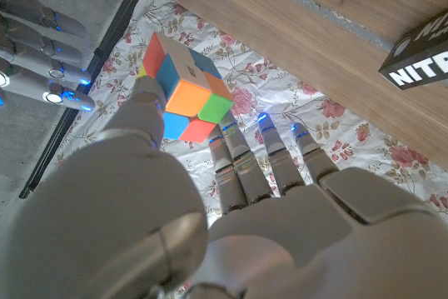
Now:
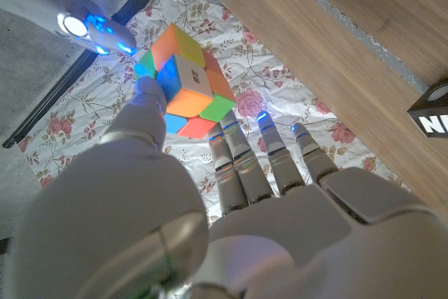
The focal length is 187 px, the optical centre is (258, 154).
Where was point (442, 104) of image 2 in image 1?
[404, 57]
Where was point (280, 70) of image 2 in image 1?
[262, 63]
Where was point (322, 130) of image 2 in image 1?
[312, 110]
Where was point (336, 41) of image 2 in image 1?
[306, 23]
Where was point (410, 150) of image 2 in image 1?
[395, 107]
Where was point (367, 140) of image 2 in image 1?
[356, 109]
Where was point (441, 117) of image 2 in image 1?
[406, 68]
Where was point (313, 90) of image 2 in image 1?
[296, 74]
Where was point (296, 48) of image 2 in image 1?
[271, 39]
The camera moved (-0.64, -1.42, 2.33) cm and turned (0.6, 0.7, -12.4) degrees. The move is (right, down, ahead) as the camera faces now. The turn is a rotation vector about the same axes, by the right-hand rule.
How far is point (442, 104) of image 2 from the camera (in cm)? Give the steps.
Same point in image 1: (404, 57)
Lens distortion: small, but non-square pixels can throw off triangulation
Depth ≈ 17.7 cm
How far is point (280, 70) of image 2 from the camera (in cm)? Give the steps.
Same point in image 1: (262, 63)
Lens distortion: small, but non-square pixels can throw off triangulation
Depth ≈ 53.5 cm
